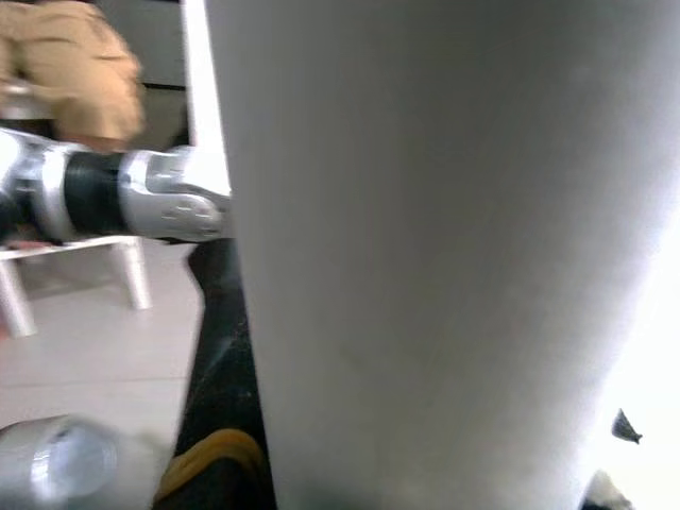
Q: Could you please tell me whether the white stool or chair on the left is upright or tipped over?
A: Upright
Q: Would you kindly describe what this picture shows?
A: A large, smooth grey surface fills most of the view, with a silver and black jointed mechanical part, a person in tan clothing and white furniture legs on a pale floor to the left.
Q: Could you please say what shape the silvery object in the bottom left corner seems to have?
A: Rounded, like a cylinder
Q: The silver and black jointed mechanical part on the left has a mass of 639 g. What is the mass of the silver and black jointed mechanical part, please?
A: 639 g
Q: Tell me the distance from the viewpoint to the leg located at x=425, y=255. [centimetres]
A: 4.7 cm.
